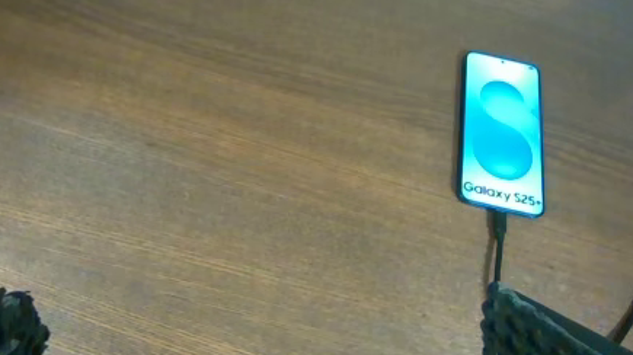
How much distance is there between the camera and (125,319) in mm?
336

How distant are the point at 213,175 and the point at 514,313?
0.318 metres

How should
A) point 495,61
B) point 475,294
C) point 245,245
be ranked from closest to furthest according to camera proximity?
point 245,245 → point 475,294 → point 495,61

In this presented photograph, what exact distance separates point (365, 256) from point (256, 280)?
90 mm

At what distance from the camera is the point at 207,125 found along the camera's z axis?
398 mm

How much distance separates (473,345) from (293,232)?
0.534 feet

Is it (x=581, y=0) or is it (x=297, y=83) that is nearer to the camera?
(x=297, y=83)

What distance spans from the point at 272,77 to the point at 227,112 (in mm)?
55

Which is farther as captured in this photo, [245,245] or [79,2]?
[79,2]

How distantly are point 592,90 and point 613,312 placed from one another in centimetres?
21.4

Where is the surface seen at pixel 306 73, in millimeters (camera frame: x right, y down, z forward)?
(-10, -97, 435)

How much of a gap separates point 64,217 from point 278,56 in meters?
0.232

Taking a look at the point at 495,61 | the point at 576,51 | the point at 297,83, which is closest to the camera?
the point at 297,83

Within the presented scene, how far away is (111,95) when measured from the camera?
389mm

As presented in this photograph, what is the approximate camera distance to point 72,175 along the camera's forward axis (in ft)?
1.180

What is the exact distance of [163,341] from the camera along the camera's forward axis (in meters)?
0.337

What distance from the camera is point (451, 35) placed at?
485 millimetres

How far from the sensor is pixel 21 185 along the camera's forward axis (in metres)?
0.349

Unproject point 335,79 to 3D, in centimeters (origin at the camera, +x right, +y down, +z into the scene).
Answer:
(1.7, -9.2, 44.0)

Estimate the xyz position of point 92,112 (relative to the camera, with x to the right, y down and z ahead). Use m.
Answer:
(-0.190, -0.055, 0.380)

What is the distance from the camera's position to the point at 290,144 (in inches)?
16.07

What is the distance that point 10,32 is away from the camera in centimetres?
38.8

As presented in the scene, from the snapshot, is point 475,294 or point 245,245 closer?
point 245,245
